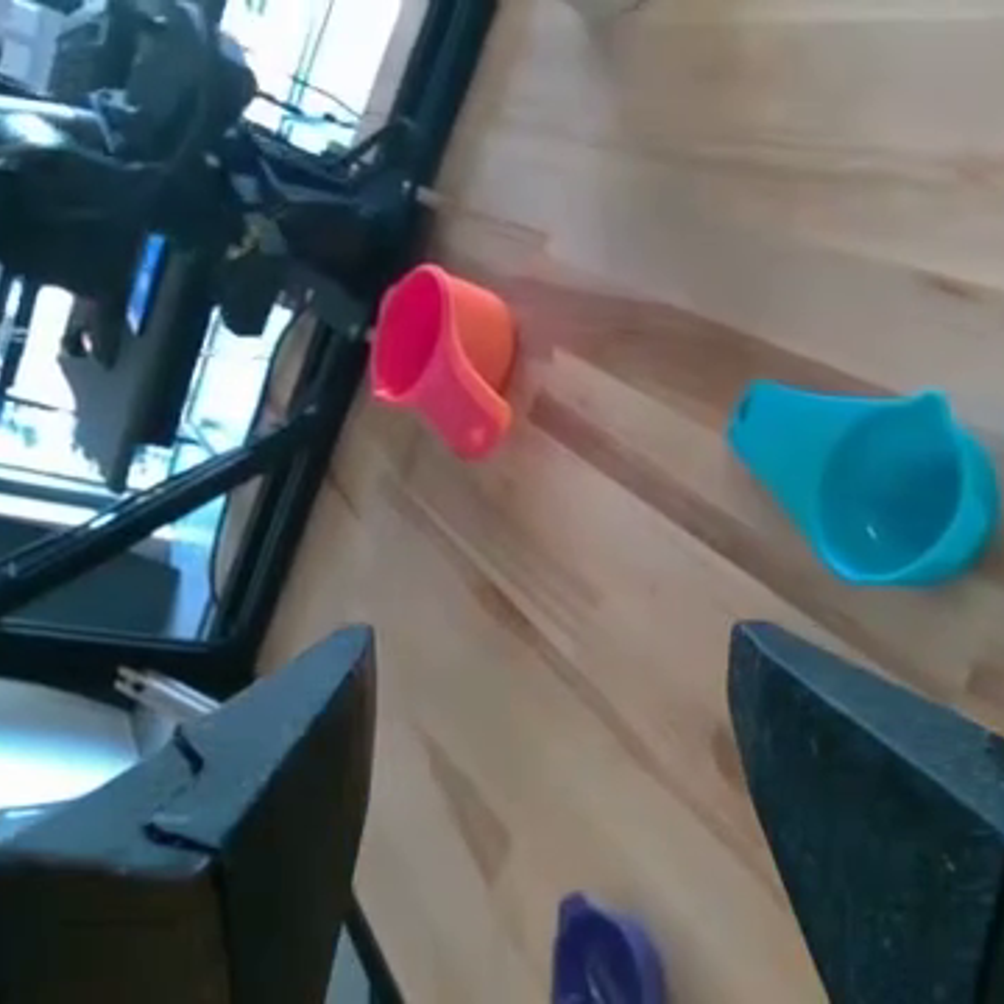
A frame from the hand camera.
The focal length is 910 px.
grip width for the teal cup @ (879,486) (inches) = 2.5
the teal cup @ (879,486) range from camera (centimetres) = 31.0
